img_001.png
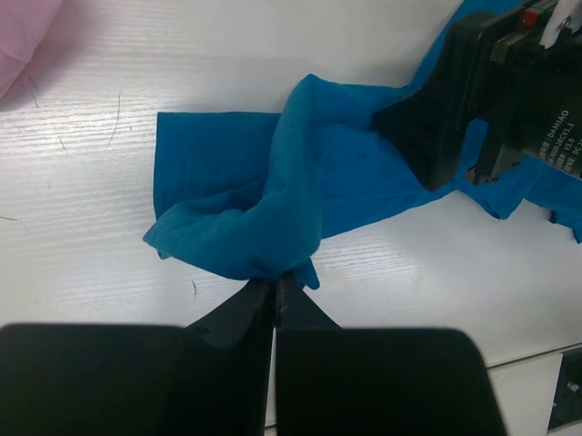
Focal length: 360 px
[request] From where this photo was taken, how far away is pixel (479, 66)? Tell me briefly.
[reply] Looks like 16.6 cm.
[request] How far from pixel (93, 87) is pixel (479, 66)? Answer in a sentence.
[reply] I get 24.6 cm.
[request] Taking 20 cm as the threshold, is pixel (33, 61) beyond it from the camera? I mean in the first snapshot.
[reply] Yes
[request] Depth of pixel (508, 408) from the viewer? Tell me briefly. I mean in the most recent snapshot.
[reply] 45.3 cm, roughly.
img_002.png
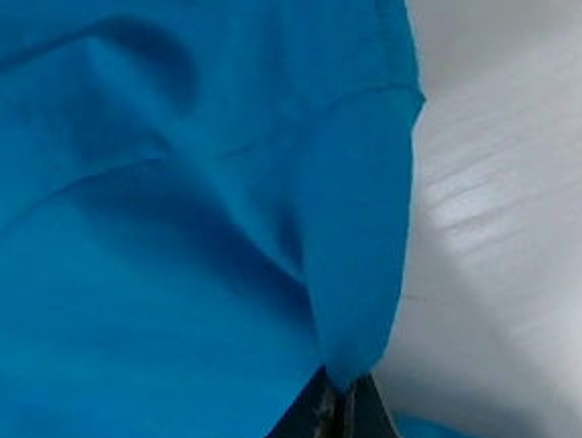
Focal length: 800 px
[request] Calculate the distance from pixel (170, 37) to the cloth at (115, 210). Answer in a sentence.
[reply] It comes to 4.5 cm.
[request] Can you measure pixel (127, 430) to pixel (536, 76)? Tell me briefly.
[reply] Best guess: 15.2 cm.
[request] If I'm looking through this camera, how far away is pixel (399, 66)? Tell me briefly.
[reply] Roughly 16.7 cm.
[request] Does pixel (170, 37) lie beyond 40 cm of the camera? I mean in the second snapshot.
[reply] No
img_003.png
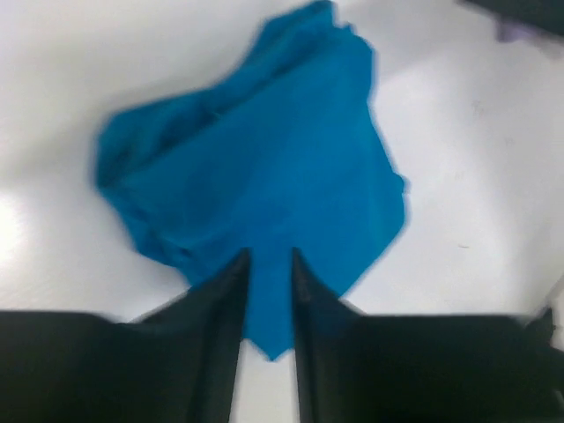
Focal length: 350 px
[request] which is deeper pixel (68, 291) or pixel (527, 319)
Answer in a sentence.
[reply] It would be pixel (527, 319).
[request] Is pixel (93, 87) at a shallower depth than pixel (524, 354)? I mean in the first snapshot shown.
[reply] Yes
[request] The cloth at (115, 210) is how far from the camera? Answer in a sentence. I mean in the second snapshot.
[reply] It's 19.9 cm away.
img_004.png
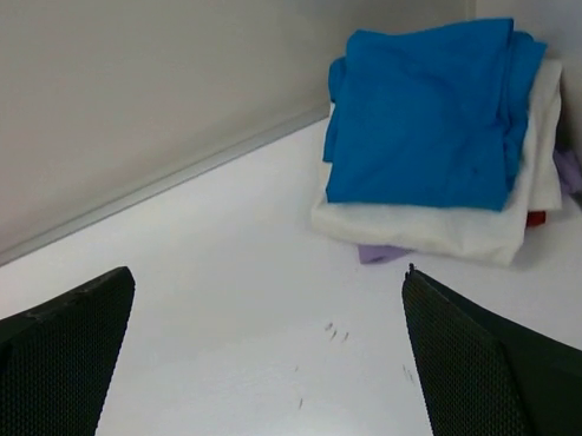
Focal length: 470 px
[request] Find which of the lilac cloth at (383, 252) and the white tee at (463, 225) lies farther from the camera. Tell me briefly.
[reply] The lilac cloth.
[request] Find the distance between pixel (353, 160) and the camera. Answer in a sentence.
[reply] Pixel (353, 160) sits about 48.3 cm away.
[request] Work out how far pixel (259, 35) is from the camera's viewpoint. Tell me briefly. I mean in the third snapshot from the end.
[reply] Approximately 17.4 cm.
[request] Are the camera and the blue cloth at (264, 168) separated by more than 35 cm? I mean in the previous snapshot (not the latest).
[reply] No
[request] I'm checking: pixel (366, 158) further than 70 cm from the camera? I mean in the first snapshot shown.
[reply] No
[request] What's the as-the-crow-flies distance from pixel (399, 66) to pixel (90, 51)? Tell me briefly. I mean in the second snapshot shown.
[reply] About 6.9 cm.
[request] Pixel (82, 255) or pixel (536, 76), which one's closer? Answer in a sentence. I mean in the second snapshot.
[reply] I'd say pixel (536, 76).
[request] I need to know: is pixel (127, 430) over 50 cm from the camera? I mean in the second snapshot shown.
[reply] No
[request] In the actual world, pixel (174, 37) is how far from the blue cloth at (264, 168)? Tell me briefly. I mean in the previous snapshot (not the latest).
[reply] About 10.5 cm, straight-line.
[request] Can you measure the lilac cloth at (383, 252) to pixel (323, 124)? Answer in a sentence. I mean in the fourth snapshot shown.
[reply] The distance is about 22.7 cm.
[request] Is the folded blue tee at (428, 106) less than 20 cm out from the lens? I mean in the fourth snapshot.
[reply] No
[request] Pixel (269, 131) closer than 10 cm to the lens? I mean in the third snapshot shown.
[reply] No
